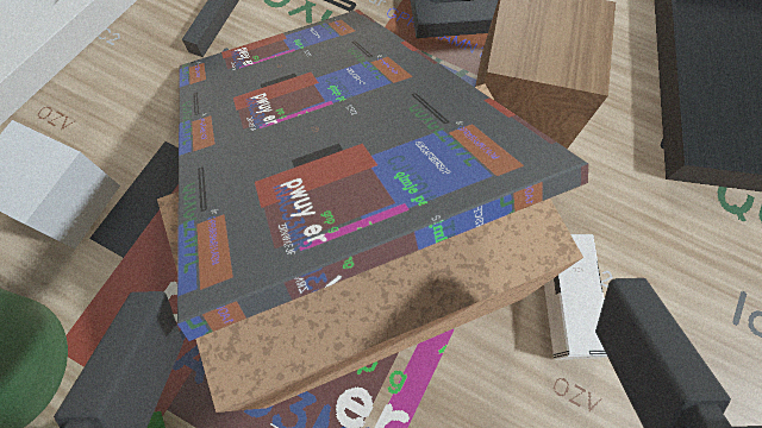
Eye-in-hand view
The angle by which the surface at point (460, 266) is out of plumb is 90°.
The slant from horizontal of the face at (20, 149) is 0°.
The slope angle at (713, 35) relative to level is 0°.
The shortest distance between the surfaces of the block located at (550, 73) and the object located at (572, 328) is 5.1 cm.
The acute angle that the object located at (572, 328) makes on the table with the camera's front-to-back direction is 3°.
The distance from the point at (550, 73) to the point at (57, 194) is 22.0 cm.
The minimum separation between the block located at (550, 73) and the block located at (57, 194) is 18.0 cm.
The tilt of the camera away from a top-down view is 20°.
